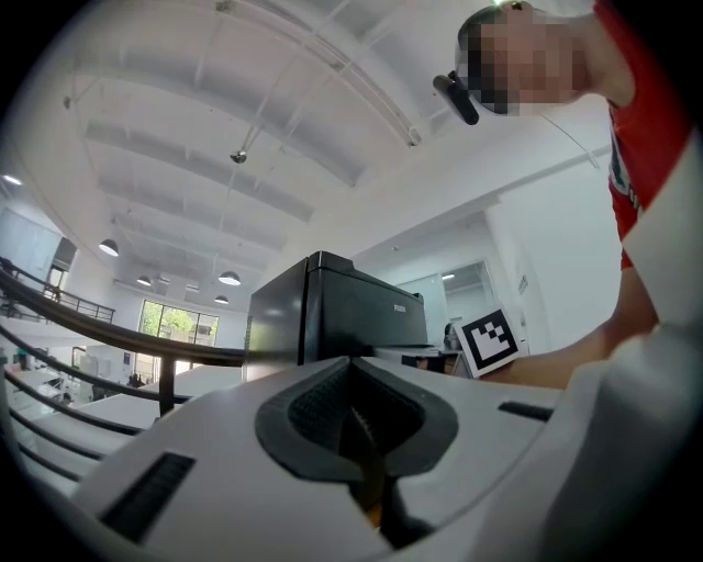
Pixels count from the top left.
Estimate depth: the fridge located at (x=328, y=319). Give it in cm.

22.1cm

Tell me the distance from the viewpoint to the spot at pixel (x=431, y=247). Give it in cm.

360.9cm

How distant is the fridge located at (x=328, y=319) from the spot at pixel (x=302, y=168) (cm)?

319.7cm

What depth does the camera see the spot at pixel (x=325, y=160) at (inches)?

91.5in

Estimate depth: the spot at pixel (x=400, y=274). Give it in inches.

158.2in

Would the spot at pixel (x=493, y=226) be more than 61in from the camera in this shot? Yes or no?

yes

